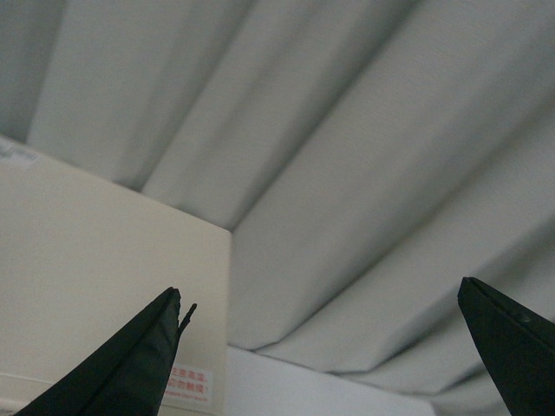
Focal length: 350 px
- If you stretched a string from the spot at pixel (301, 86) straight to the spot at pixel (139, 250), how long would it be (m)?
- approx. 0.186 m
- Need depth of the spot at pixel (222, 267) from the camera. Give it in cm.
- approx. 31.7 cm
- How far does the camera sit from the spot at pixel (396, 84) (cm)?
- approx. 27.2 cm
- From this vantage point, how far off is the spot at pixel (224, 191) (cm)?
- approx. 34.1 cm
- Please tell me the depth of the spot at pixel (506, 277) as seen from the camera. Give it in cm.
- approx. 42.1 cm
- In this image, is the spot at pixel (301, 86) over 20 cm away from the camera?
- yep
